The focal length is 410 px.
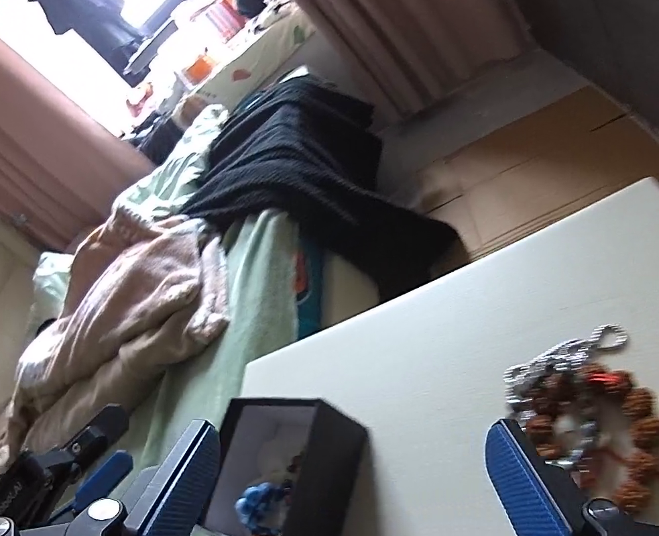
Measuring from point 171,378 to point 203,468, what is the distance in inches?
19.16

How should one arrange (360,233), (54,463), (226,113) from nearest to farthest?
(54,463), (360,233), (226,113)

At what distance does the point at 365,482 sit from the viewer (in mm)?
262

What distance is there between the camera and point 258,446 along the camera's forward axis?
32.6 cm

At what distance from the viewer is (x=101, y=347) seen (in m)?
0.585

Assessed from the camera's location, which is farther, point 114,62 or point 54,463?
point 114,62

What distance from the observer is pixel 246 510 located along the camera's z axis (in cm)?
26.7

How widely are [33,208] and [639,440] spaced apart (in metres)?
2.510

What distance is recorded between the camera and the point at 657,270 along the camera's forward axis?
207 millimetres

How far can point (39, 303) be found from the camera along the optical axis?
43.49 inches

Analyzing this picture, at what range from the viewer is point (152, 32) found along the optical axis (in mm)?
2073

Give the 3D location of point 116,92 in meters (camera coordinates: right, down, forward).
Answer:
(-1.310, -1.115, 2.148)

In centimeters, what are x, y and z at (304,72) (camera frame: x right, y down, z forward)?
(-9.4, -68.3, 133.0)

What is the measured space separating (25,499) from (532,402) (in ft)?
0.860

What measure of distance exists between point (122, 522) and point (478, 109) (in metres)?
1.514

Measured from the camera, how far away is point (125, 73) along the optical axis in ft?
5.358

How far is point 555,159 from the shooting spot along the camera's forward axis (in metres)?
0.946

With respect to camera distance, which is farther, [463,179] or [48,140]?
[48,140]

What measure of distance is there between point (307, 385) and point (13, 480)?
0.879 ft

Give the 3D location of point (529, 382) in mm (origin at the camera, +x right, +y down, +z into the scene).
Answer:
(124, 69, 228)

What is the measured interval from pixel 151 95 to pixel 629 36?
250.4 centimetres

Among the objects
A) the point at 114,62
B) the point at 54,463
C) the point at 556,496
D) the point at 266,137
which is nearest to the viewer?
the point at 556,496

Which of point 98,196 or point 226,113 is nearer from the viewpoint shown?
point 226,113
